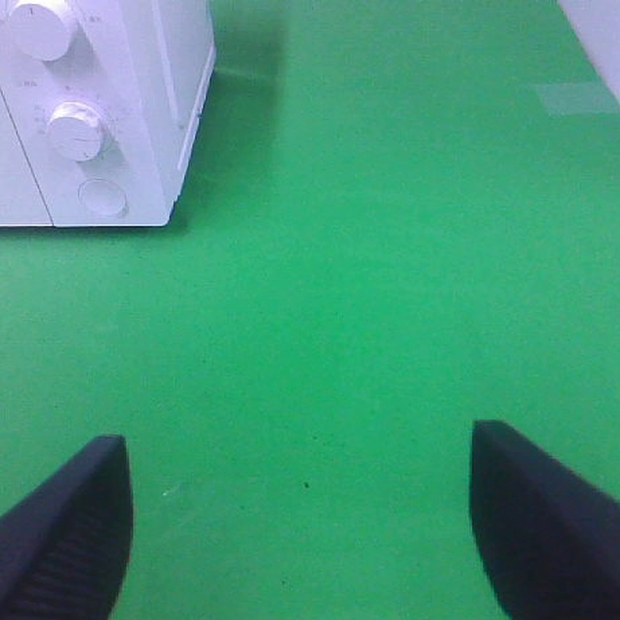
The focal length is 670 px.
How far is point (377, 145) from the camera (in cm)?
62.5
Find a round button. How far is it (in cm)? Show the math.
Pixel: (43, 26)
Edges: (10, 30), (77, 30)
Size in pixels = 77 - 10 = 67 px
Physical size ~ 3.9 cm
Depth = focal length * physical size / size in pixels = 670 * 3.9 / 67 = 39.0 cm
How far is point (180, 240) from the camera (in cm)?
54.2
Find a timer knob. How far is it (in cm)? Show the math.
Pixel: (77, 133)
Edges: (65, 156), (89, 108)
Size in pixels = sqrt((89 - 65)**2 + (156 - 108)**2) = 54 px
Physical size ~ 3.7 cm
Depth = focal length * physical size / size in pixels = 670 * 3.7 / 54 = 45.9 cm
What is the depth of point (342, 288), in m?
0.498
